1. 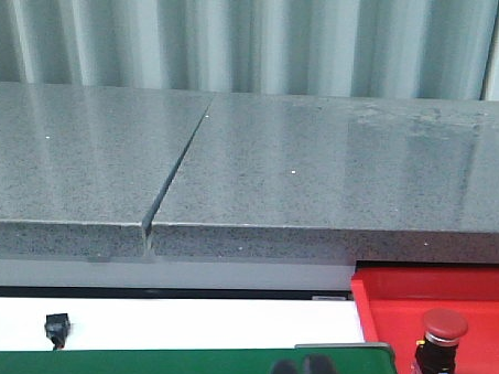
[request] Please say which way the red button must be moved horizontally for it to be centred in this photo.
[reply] Left
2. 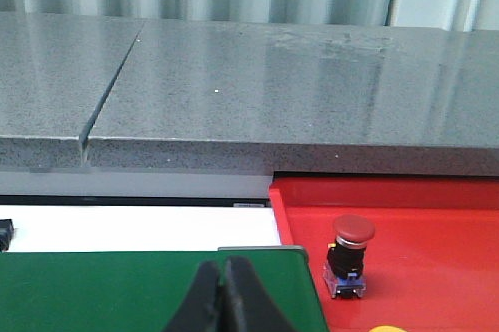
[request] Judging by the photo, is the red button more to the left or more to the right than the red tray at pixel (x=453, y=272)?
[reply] Left
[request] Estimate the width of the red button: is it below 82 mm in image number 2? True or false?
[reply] True
